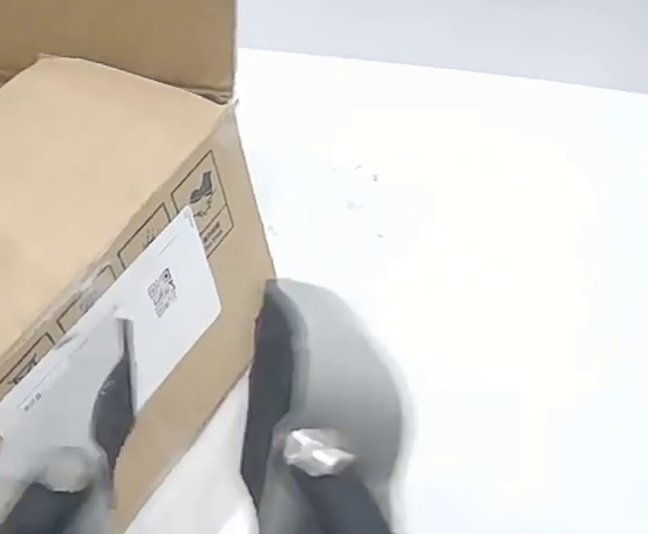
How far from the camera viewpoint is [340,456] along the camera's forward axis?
0.262 ft

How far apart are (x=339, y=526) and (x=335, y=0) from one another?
2.276 metres

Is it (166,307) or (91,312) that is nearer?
(91,312)

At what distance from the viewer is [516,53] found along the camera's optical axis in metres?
1.725

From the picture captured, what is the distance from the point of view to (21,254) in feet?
0.682

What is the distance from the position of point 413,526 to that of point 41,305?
0.691 ft

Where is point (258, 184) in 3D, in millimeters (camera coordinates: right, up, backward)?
(-60, 68, -488)

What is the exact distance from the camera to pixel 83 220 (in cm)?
21.8

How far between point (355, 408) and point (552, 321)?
0.994 feet

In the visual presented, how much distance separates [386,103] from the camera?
1.771 ft

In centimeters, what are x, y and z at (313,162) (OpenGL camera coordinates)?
(-1.4, 8.6, -49.7)

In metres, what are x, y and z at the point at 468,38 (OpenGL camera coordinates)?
(0.398, 0.654, -1.817)

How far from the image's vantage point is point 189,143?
24.3cm

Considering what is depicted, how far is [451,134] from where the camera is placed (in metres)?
0.495

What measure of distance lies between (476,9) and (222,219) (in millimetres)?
1884

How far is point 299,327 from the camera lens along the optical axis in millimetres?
95

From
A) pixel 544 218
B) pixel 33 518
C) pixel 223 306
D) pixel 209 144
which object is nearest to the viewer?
pixel 33 518

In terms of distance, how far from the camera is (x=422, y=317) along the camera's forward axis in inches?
14.67

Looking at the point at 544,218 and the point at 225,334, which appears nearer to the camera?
the point at 225,334

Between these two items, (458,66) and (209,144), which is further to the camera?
(458,66)

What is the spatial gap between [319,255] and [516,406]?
0.549 ft

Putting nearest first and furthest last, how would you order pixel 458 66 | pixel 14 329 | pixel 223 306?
pixel 14 329 → pixel 223 306 → pixel 458 66

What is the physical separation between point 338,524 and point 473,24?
1986mm
